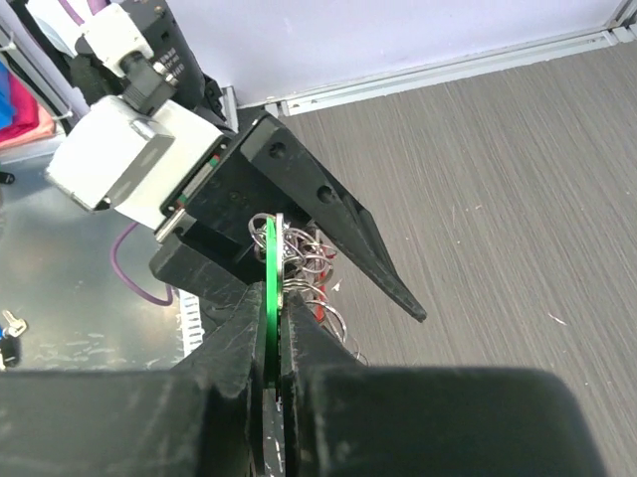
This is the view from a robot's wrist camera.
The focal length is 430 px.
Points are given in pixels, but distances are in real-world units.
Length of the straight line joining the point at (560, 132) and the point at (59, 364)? 0.841 m.
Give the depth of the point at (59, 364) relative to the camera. 0.586 m.
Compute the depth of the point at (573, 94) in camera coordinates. 0.738 m.
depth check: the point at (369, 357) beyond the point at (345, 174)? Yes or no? No.
